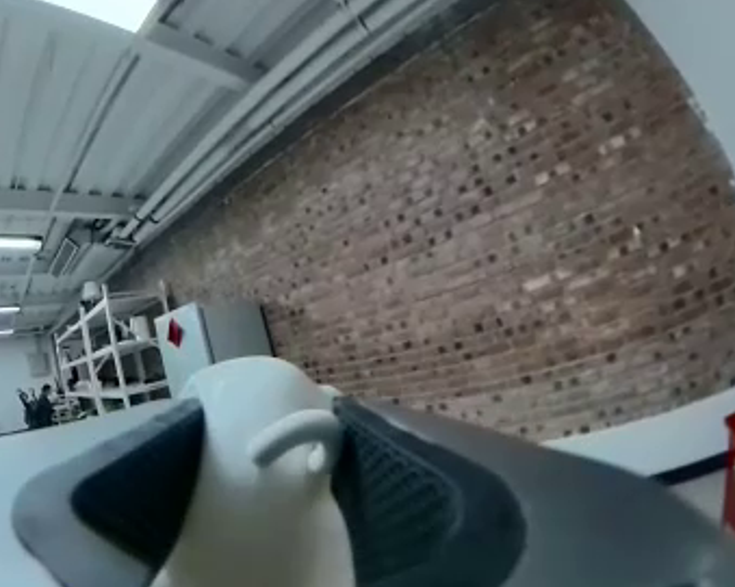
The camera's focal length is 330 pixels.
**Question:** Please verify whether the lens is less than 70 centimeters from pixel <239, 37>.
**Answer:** No.

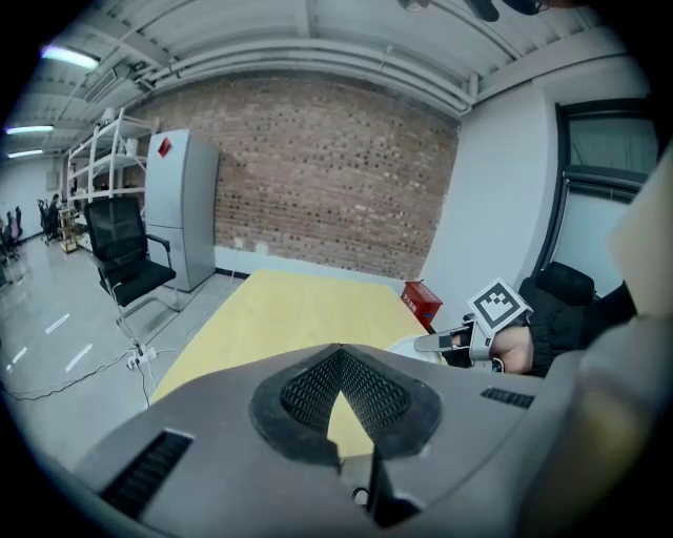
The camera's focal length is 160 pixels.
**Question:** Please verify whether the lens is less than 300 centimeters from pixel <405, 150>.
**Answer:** Yes.

